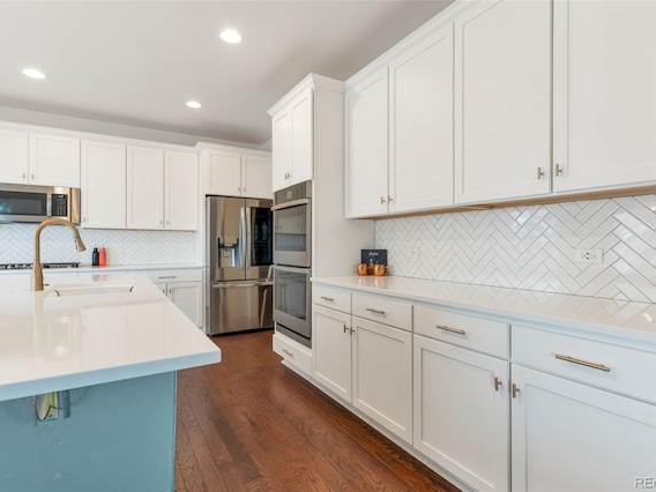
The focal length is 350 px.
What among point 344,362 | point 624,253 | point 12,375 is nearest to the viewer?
point 12,375

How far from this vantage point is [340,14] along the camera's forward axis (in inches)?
92.1

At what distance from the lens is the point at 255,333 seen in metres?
4.53

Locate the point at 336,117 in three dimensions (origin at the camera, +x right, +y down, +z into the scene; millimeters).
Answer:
(70, -1004, 2761)

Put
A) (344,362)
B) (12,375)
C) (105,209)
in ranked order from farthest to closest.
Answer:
(105,209), (344,362), (12,375)

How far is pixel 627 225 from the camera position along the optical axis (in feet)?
4.88

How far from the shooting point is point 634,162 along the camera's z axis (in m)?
1.24

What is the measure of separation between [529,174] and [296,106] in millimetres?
1920

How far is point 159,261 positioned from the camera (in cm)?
469

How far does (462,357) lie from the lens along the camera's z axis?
152cm

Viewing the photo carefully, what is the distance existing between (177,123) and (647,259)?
468 centimetres

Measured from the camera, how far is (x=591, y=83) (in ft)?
4.40

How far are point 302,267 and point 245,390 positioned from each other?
40.6 inches

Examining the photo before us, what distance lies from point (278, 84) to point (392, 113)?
1.52m

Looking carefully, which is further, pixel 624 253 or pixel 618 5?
pixel 624 253

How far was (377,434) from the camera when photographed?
207cm

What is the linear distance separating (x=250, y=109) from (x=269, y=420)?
319 centimetres

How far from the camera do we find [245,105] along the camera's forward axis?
3.88m

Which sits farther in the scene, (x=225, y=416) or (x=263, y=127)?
(x=263, y=127)

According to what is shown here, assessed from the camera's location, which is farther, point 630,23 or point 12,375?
point 630,23

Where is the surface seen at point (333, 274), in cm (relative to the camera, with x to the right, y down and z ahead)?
(4, 22, 276)

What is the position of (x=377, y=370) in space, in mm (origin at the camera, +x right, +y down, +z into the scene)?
(286, 718, 2045)

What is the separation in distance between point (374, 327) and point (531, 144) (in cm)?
122
